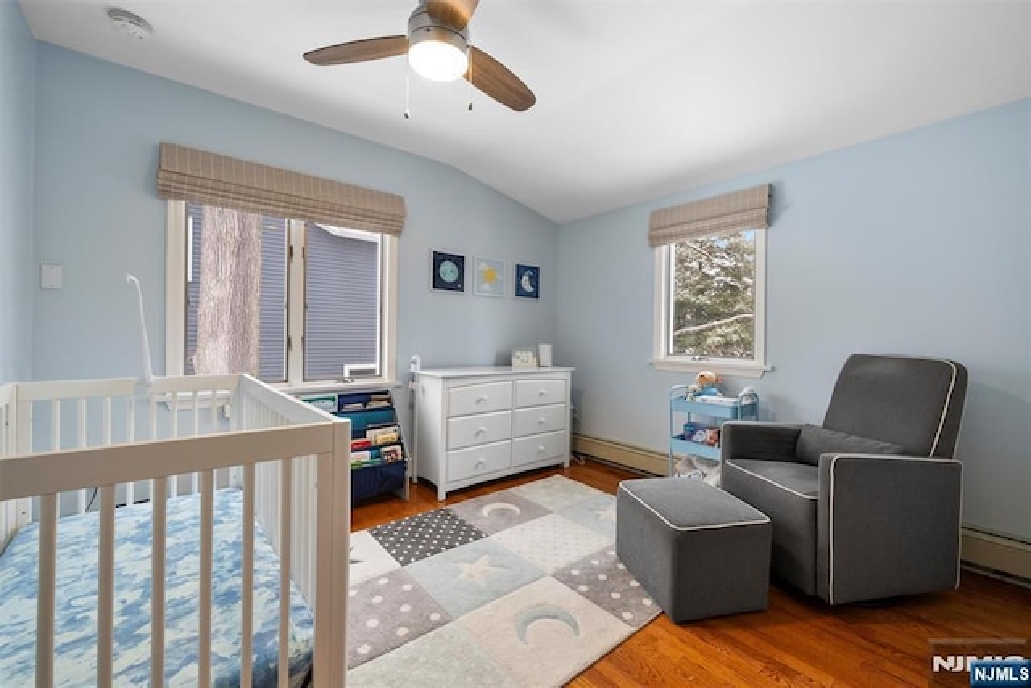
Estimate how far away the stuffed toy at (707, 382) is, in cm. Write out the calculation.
Endpoints: (687, 392), (722, 392)
Actual span: about 23.4 cm
Apparent span = 722 - 687 = 35 px
Focal length: about 440 px
Distance from the camera = focal length * actual span / apparent span = 440 * 23.4 / 35 = 294.2 cm
